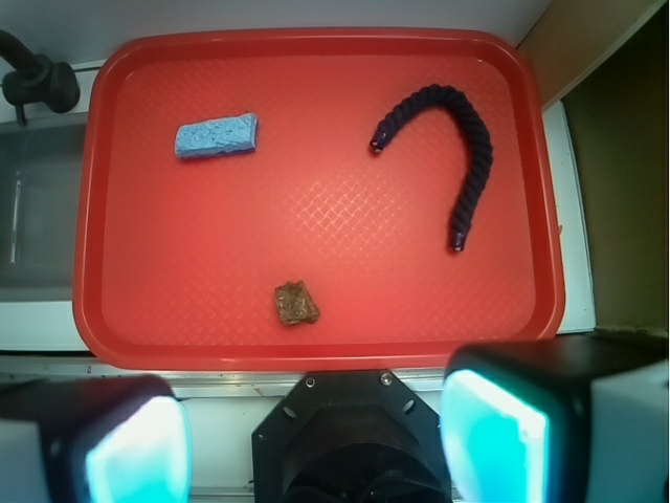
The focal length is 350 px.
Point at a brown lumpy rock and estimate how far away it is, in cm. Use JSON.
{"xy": [297, 303], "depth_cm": 28.2}
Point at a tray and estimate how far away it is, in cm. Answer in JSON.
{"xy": [315, 355], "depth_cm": 27.5}
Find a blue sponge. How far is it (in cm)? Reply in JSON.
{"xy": [216, 135], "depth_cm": 29.8}
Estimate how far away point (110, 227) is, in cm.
29.9
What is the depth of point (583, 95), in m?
0.296
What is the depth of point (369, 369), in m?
0.274
